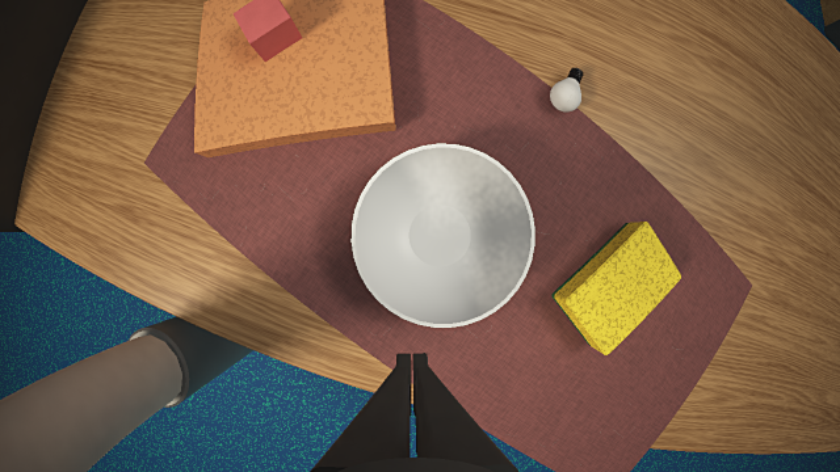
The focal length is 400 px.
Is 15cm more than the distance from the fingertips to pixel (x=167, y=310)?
No.
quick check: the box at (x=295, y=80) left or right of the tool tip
Left.
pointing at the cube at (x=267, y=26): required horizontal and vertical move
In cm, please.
12.1cm to the left and 20.4cm up.
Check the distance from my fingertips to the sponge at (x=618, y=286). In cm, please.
About 23.6cm.
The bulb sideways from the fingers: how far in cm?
14.3cm to the right.
